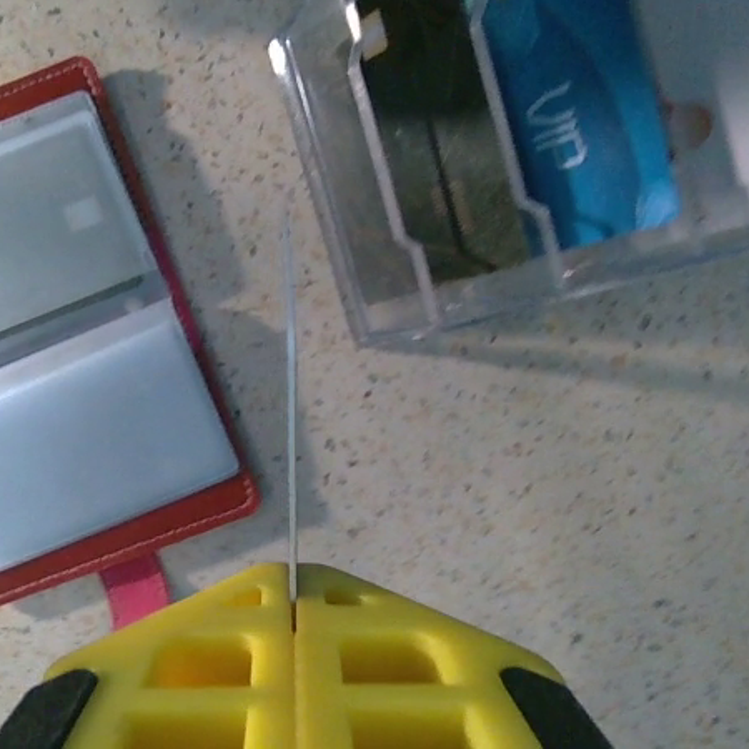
**Cutting the print down the middle and keeping only the left piece, would you still have most of the blue card located at [575, 100]?**
No

**Drawing a vertical line through the blue card located at [575, 100], how many of the black card located at [433, 133] and the blue card located at [575, 100] lie strictly to its left in the picture: one or none?**
One

